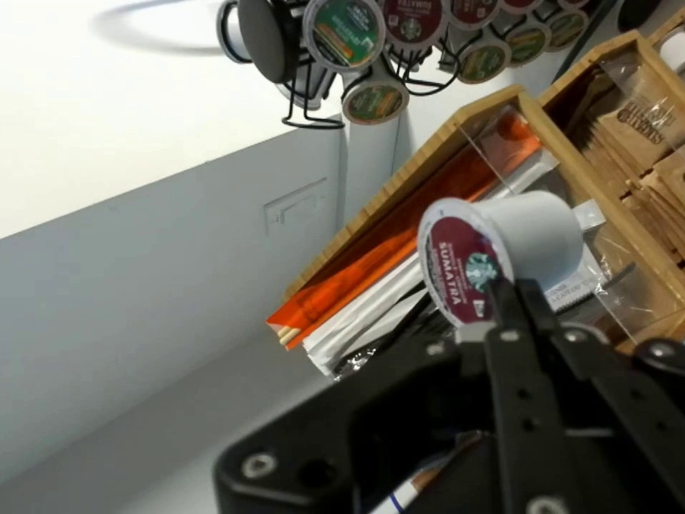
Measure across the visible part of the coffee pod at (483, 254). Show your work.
Actual span ≈ 6.3 cm
Edges: (422, 269), (582, 232)
Apparent span = √((582 - 422)² + (269 - 232)²) = 164 px
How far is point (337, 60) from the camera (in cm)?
33.2
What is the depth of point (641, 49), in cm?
38.2
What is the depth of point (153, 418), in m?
0.918
